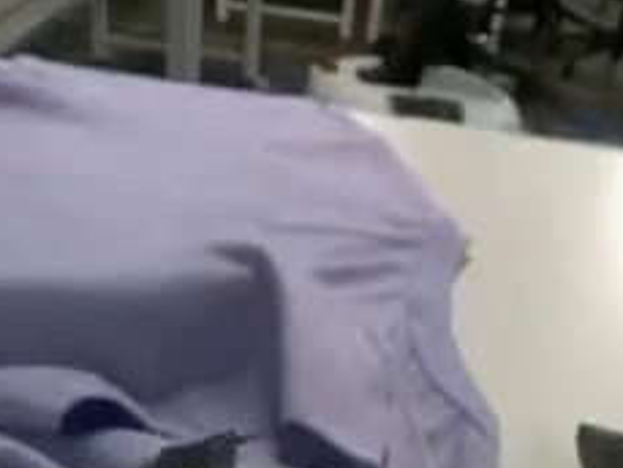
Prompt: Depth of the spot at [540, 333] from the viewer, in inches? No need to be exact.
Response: About 13 inches from the camera.

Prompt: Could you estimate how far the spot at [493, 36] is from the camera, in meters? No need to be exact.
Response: It's 3.76 meters away.

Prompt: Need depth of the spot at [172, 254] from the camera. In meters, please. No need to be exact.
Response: 0.36 meters or so.

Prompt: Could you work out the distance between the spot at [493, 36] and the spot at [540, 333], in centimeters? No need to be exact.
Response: They're about 360 centimeters apart.

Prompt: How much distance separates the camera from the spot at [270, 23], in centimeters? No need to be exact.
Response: Its depth is about 379 centimeters.

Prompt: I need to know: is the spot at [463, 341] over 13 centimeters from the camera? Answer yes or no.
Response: yes

